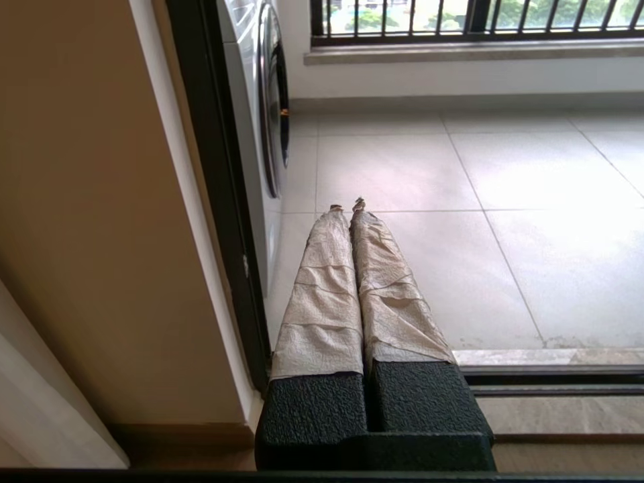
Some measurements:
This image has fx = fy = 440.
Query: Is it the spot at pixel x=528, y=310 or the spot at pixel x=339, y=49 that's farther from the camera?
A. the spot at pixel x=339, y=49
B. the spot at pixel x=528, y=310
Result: A
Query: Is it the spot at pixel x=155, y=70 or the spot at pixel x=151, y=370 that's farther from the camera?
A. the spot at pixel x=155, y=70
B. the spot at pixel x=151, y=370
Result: B
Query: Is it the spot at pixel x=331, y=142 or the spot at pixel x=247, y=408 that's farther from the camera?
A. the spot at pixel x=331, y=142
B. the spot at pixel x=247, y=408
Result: A
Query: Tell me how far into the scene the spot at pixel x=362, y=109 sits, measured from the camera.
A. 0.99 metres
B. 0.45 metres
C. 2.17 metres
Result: C
